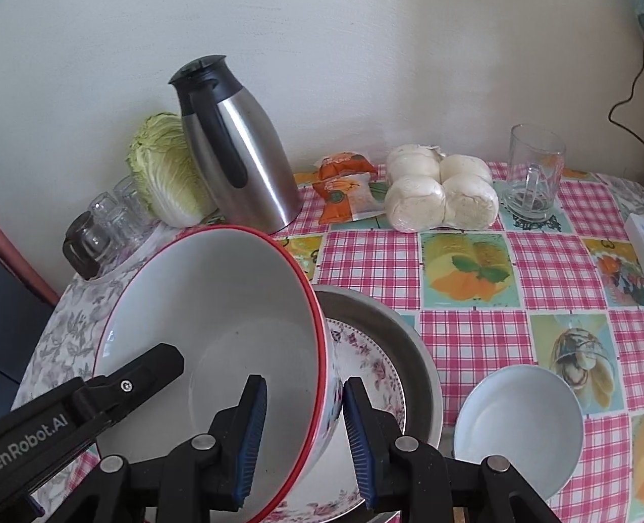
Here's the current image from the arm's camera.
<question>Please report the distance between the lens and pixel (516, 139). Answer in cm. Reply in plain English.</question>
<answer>Around 31.5 centimeters.</answer>
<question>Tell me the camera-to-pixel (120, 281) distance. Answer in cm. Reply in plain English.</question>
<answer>Depth: 49.8 centimeters.</answer>
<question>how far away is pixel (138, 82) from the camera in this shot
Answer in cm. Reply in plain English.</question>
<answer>Approximately 46.1 centimeters.</answer>
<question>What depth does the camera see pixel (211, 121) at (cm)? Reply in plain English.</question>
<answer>Depth: 29.5 centimeters.</answer>
